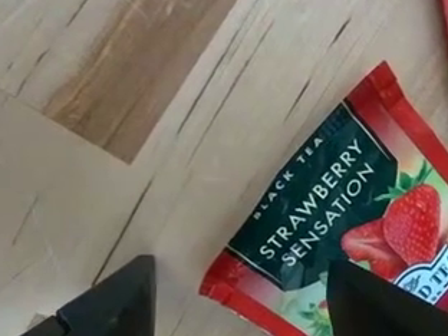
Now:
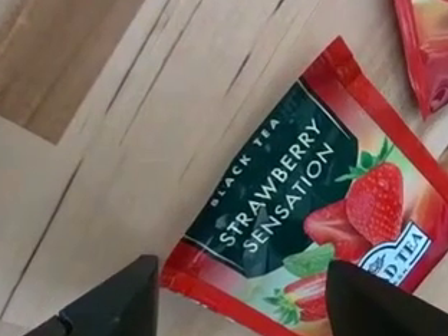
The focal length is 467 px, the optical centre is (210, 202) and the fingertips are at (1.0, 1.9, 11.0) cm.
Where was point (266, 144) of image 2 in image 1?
[309, 161]
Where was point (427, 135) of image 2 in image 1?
out of view
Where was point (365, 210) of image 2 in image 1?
[402, 230]
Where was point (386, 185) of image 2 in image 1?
[424, 207]
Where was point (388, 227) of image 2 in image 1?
[424, 248]
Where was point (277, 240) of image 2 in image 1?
[315, 255]
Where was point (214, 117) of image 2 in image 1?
[274, 139]
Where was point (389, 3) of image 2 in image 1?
[443, 32]
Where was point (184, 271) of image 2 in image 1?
[224, 281]
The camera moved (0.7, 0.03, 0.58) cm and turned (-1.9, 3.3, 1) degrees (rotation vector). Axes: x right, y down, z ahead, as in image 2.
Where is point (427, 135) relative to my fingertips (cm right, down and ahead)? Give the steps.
Match in image 1: out of view, so can't triangulate
Depth by eye: about 11.7 cm
Right of the camera = (x - centre x) * depth / focal length = (427 - 210) * 11.7 / 467 = 5.4 cm
Down from the camera = (y - centre y) * depth / focal length = (135 - 202) * 11.7 / 467 = -1.7 cm
Offset = (right, down, depth) - fingertips = (5.4, -1.7, 11.7) - (1.0, 1.9, 11.0) = (4.4, -3.6, 0.7) cm
Between the fingers? no
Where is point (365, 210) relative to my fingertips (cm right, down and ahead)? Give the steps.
Match in image 1: (402, 230)
Lens distortion: small
With the camera's turn undone = (402, 230) rotated by (1.9, -3.3, -1) degrees = (371, 211)
Parallax in x = 371 - 365 = 6 px, too small to triangulate
Depth by eye: about 11.4 cm
Right of the camera = (x - centre x) * depth / focal length = (365 - 210) * 11.4 / 467 = 3.8 cm
Down from the camera = (y - centre y) * depth / focal length = (210 - 202) * 11.4 / 467 = 0.2 cm
Offset = (right, down, depth) - fingertips = (3.8, 0.2, 11.4) - (1.0, 1.9, 11.0) = (2.8, -1.7, 0.4) cm
Between the fingers? maybe
